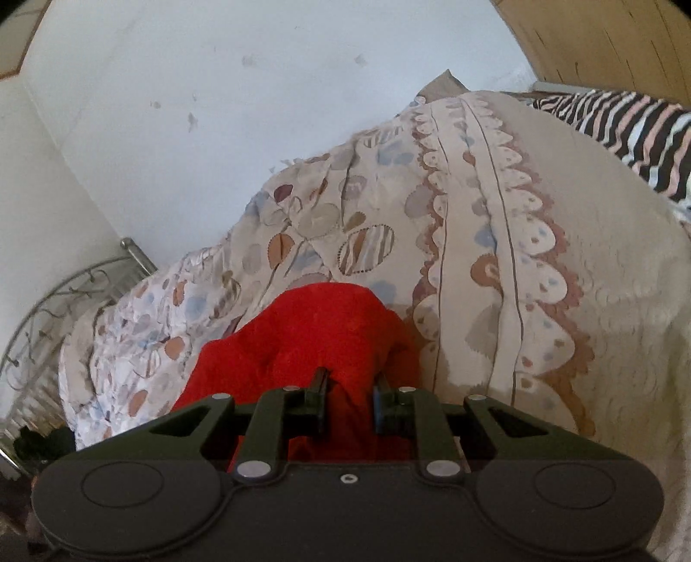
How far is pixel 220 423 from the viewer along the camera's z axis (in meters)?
0.078

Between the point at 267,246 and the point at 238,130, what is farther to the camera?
the point at 238,130

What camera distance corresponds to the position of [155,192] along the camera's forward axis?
150.4 cm

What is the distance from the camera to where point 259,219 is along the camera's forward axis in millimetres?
574

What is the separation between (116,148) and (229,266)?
5.134ft

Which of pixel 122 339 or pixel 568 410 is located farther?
pixel 122 339

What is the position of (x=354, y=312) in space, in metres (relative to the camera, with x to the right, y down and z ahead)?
(0.003, 0.008, 0.184)

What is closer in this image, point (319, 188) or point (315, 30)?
point (319, 188)

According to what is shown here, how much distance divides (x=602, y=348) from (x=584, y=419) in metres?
0.041

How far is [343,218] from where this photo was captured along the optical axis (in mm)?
453

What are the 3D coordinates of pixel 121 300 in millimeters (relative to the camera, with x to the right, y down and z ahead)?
(-778, 6, 907)

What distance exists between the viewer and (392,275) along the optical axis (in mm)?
317

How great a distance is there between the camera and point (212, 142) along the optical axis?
4.298 feet

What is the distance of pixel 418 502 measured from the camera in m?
0.047

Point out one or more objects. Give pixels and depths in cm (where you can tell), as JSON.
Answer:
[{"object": "bedspread", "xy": [497, 260], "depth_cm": 21.8}, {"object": "red garment", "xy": [320, 329]}, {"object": "zebra-striped cloth", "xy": [626, 130]}]

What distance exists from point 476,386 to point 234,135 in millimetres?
1497

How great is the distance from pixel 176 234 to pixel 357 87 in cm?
126.9

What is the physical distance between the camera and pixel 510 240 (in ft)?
0.732
